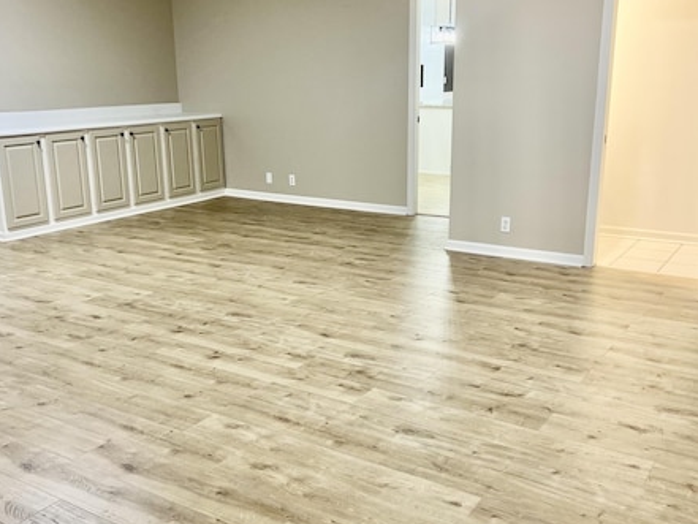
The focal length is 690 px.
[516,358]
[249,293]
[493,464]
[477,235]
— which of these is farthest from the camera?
[477,235]

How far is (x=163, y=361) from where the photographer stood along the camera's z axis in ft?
11.8

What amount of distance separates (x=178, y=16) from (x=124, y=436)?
6.49 m

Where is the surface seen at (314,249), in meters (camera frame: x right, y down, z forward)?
(-0.29, -0.11, 5.85)

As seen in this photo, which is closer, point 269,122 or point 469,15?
point 469,15

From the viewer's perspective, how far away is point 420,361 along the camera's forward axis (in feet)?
11.7

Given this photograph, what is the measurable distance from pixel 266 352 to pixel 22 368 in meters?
1.22

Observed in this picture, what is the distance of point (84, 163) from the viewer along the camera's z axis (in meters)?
6.65

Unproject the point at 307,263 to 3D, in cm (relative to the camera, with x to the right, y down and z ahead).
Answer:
(-32, 1, 540)

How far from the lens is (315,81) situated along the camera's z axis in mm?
7376

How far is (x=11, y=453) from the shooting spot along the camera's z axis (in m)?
2.72

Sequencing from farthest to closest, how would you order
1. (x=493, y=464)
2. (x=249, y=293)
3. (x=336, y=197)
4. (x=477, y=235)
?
(x=336, y=197)
(x=477, y=235)
(x=249, y=293)
(x=493, y=464)

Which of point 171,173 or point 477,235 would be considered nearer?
point 477,235

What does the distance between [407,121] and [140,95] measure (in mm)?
3161

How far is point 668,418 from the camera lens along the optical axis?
295cm

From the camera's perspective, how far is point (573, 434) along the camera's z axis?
9.28 ft

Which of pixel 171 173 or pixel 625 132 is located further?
pixel 171 173

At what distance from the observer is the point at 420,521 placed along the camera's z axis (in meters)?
2.28

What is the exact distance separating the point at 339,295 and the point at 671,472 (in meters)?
2.49

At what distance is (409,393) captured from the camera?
10.5 feet

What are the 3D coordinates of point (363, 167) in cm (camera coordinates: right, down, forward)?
(15, -99, 726)

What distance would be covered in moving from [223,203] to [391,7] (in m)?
2.81

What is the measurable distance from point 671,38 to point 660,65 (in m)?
0.22
